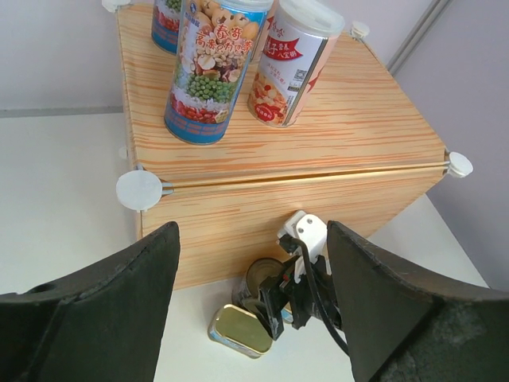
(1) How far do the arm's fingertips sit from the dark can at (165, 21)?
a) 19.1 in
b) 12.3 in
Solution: b)
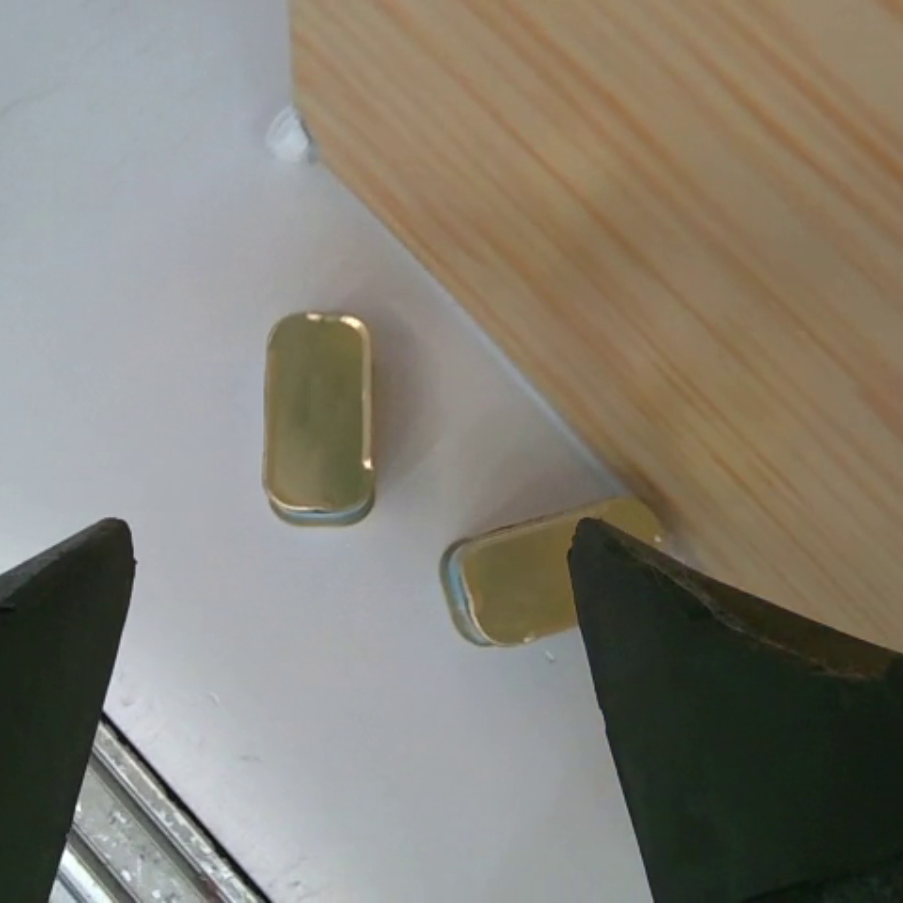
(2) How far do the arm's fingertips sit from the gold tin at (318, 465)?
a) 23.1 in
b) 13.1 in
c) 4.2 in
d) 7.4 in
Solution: d)
